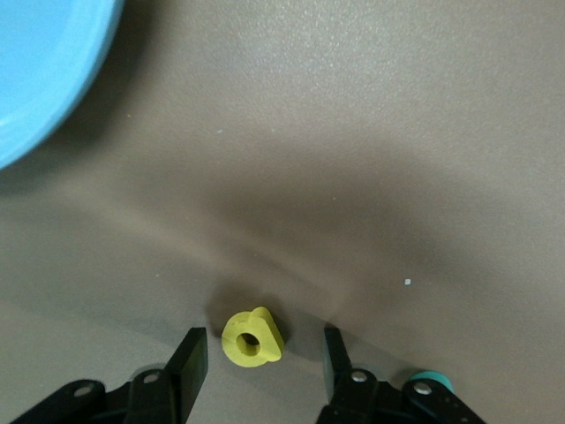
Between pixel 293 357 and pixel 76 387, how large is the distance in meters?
0.087

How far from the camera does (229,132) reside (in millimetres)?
130

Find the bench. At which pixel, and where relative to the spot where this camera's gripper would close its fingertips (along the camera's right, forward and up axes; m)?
[354, 132], offset (0.036, -0.038, 0.093)

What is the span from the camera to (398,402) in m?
0.107

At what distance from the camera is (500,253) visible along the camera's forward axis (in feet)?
0.439

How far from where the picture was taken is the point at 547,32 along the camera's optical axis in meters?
0.111

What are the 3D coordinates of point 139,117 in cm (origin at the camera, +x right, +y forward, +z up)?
(-5.6, 13.1, 3.8)

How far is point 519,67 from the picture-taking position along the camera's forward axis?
0.376ft

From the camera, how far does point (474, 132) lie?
0.122m

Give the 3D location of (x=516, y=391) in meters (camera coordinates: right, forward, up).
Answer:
(0.103, 0.151, -0.078)

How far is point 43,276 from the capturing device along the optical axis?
15.8cm

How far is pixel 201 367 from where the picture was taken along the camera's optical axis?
0.153m

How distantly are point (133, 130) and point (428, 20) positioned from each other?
0.372ft

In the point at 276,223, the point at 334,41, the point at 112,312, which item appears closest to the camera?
the point at 334,41

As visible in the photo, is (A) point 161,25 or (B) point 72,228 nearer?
(A) point 161,25

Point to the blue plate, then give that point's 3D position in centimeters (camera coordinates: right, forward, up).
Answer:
[35,71], at (-8.8, 12.0, 5.1)

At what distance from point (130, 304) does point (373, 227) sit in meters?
0.115

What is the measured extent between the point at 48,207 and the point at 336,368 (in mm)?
137

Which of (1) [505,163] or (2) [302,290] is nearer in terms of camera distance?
(1) [505,163]
